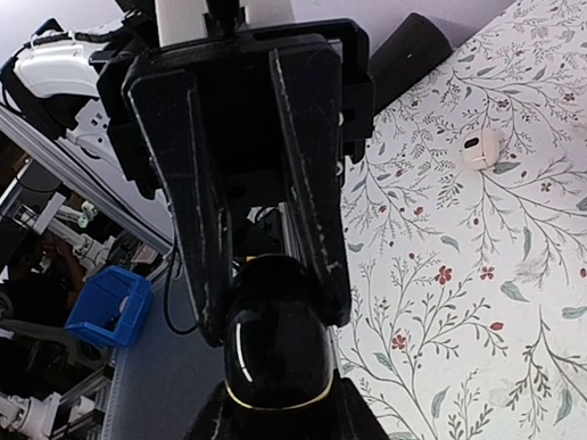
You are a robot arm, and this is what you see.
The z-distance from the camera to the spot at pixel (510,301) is 29 cm.
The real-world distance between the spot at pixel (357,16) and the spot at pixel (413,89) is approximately 16 cm.
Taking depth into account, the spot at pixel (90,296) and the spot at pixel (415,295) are 81 cm apart.
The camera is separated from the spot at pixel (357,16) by 59 cm.
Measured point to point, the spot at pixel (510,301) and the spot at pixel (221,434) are 30 cm apart.
